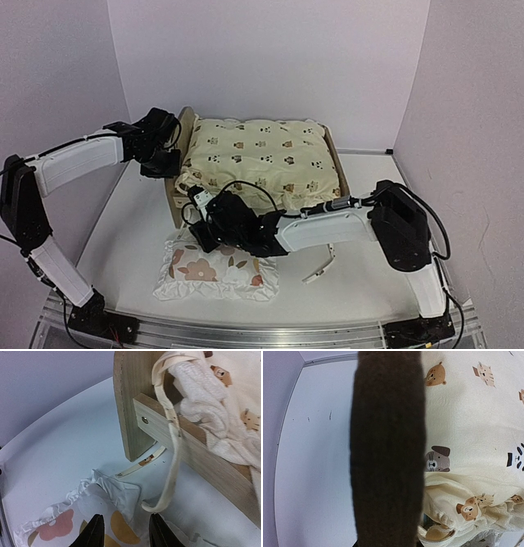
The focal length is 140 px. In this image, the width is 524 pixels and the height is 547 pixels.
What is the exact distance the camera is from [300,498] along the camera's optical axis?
265mm

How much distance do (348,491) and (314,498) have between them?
0.289 ft

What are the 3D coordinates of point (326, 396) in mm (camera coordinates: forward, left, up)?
(323, 165, 132)

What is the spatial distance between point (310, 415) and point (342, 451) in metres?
0.138

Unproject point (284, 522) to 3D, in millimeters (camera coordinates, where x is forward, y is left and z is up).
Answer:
(248, 269, -195)

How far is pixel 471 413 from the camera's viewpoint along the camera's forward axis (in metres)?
0.177

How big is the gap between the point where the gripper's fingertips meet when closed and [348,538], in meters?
0.230

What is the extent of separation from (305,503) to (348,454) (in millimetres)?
157

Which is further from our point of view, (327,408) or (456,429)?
(327,408)

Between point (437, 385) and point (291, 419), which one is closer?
point (437, 385)

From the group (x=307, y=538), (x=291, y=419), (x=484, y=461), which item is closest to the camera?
(x=484, y=461)

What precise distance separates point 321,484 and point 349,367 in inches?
12.74

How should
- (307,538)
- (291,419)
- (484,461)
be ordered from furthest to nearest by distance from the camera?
(291,419)
(307,538)
(484,461)

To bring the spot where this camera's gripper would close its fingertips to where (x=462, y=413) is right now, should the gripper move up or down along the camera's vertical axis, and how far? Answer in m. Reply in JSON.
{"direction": "up", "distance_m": 0.100}

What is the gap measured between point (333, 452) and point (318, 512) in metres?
0.140

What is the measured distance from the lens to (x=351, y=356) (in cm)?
36.3

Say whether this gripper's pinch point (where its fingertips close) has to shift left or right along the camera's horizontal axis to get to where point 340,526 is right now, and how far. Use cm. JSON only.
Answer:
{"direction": "left", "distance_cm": 10.5}

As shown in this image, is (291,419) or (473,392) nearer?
(473,392)

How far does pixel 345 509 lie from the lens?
0.861 feet

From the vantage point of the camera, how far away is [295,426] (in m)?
0.305

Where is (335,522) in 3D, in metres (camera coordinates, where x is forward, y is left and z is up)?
(0.255, 0.117, -0.163)

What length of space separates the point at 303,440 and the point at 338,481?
0.456 ft

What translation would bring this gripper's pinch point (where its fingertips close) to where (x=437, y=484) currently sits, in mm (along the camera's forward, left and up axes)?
(73, -61, 5)

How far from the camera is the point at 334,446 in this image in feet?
0.961

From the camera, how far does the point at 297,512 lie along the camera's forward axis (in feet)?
0.843

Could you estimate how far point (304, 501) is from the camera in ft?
0.866

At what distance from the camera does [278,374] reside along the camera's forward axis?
267 millimetres
